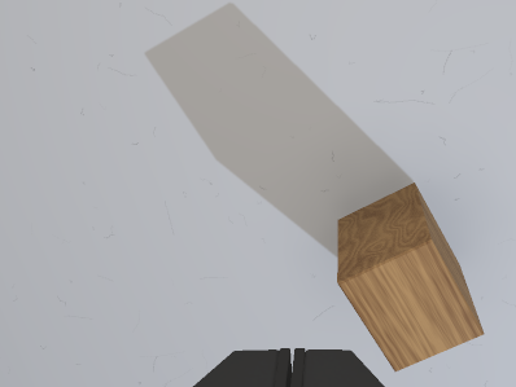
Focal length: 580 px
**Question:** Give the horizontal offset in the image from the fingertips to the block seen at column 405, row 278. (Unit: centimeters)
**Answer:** 2.9 cm right

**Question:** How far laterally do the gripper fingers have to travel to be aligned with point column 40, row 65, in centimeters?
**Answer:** 10.2 cm left

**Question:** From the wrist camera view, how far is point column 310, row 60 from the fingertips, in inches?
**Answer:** 5.1 in

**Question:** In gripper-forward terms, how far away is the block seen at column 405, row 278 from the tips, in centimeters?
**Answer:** 8.0 cm

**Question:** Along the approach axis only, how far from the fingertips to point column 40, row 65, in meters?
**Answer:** 0.127 m

